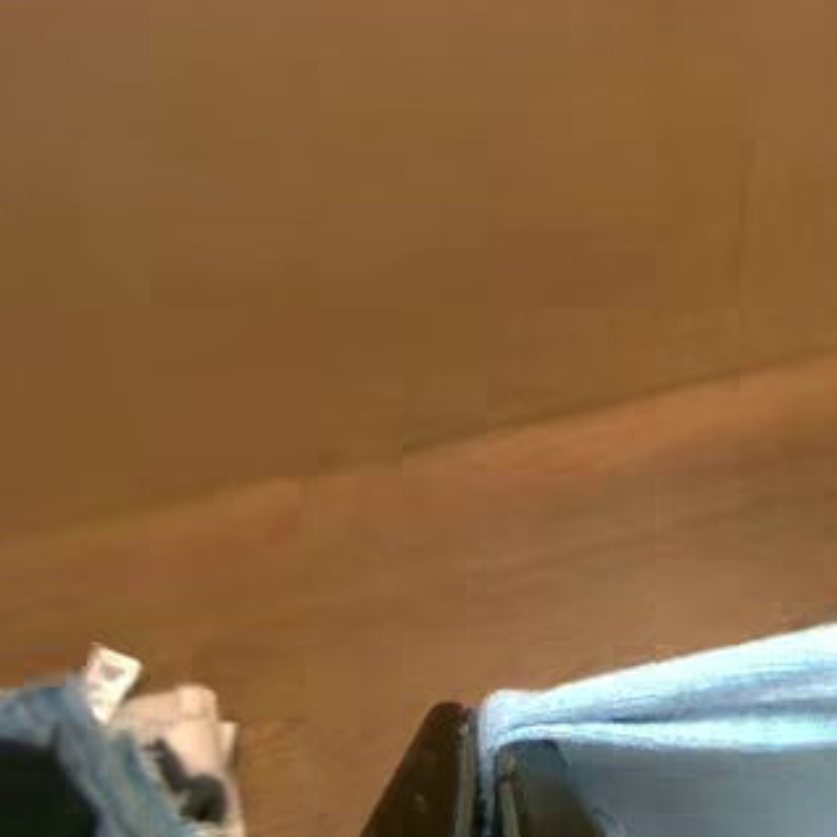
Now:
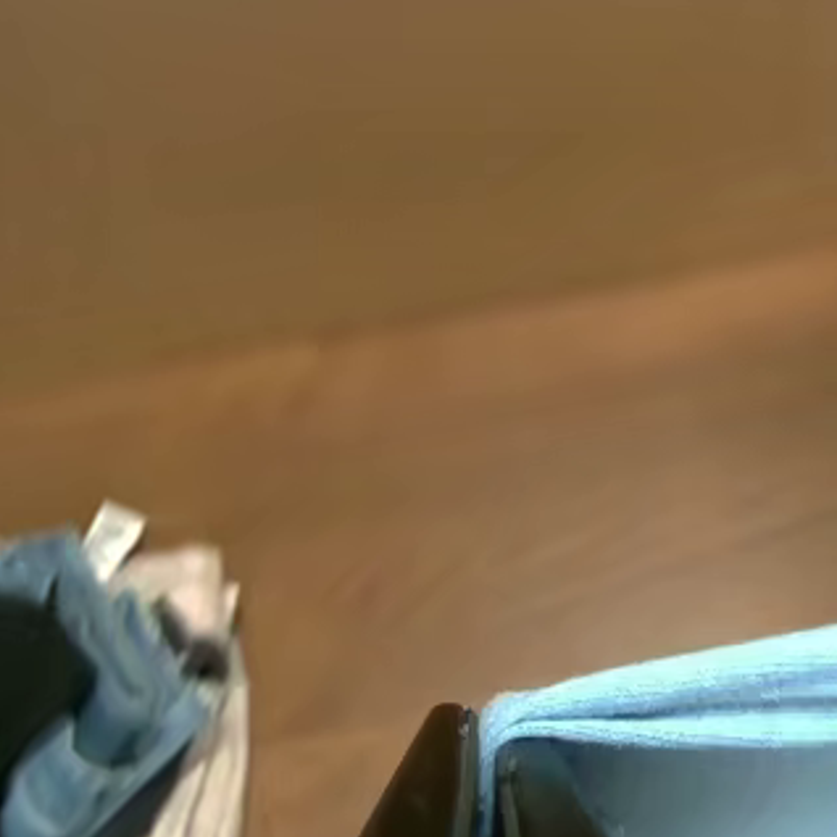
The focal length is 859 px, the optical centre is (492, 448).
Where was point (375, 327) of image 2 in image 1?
[361, 462]
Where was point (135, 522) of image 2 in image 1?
[131, 664]
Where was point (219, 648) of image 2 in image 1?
[218, 789]
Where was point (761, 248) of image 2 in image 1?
[722, 374]
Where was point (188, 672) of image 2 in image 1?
[186, 814]
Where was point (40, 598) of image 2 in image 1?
[42, 743]
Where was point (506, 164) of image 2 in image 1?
[480, 310]
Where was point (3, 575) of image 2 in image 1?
[5, 721]
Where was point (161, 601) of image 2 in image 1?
[159, 742]
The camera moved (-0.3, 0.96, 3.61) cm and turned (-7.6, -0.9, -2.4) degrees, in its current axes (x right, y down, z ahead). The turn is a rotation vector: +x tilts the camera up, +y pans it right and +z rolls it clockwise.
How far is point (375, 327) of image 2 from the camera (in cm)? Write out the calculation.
Match in image 1: (361, 462)
Lens distortion: small
With the camera's turn undone = (361, 462) rotated by (7.6, 0.9, 2.4) degrees = (376, 342)
Shift in y = 342 − 327 = 15 px
Pixels from centre = 342 − 448 = -106 px
Depth = (focal length × move down − pixels from centre × move ahead) / shift = (859 × 0.96 − (-106) × 3.61) / 15 = (824.64 − (-382.66)) / 15 = 1207.3 / 15 = 80.5 cm
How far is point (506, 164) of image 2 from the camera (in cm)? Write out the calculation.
Match in image 1: (480, 310)
Lens distortion: small
With the camera's turn undone = (480, 310) rotated by (7.6, 0.9, 2.4) degrees = (502, 190)
Shift in y = 190 − 164 = 26 px
Pixels from centre = 190 − 448 = -258 px
Depth = (focal length × move down − pixels from centre × move ahead) / shift = (859 × 0.96 − (-258) × 3.61) / 26 = (824.64 − (-931.38)) / 26 = 1756.02 / 26 = 67.5 cm
